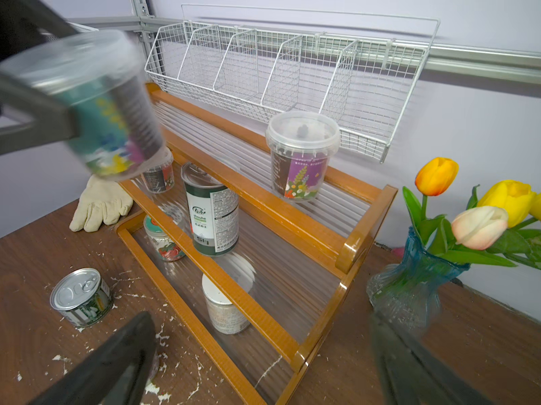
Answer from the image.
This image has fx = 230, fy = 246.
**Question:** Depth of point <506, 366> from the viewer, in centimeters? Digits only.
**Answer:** 40.8

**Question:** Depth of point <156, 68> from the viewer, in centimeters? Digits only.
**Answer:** 72.2

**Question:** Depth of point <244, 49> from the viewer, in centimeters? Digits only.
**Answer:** 53.1

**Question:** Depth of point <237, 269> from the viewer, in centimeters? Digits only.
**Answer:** 33.5

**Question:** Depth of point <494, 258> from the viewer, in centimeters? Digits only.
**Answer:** 26.6

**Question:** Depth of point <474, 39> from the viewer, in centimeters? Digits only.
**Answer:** 32.9

